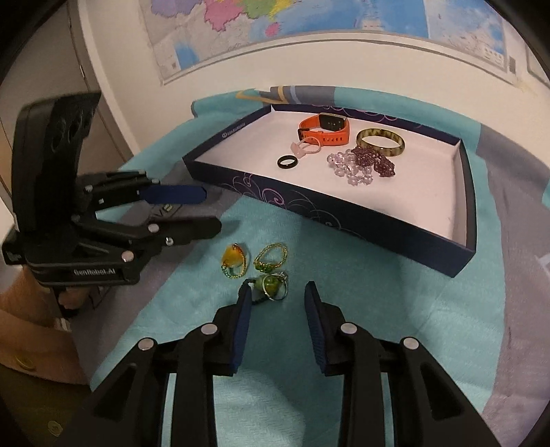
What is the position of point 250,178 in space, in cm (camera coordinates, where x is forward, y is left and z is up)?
(17.3, 2.2, 5.0)

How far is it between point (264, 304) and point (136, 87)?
107.8cm

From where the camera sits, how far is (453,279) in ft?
0.35

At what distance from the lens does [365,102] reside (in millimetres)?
270

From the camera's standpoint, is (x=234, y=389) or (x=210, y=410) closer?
(x=210, y=410)

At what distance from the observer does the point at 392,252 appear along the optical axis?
13.1 cm

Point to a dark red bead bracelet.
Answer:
(376, 160)

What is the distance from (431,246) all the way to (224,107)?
1.742 feet

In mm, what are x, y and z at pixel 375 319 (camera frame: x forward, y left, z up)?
(107, -58, -48)

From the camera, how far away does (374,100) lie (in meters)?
0.26

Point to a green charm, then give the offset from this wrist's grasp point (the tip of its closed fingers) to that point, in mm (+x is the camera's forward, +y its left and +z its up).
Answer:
(270, 285), offset (1, 5, 6)

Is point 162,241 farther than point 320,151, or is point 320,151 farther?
point 320,151

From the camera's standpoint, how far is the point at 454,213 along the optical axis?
0.14m

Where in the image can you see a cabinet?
(45, 86)

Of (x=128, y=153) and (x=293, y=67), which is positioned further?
(x=128, y=153)

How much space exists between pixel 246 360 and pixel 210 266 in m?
0.08

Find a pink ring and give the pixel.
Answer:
(304, 148)

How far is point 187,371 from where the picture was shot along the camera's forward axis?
5.3cm

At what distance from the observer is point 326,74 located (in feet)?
0.94

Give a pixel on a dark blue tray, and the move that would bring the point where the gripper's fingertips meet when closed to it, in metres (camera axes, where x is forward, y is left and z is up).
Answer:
(344, 210), offset (0.005, -0.044, 0.055)

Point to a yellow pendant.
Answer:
[234,260]

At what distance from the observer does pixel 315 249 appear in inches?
5.81

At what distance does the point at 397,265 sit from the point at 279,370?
0.329 ft
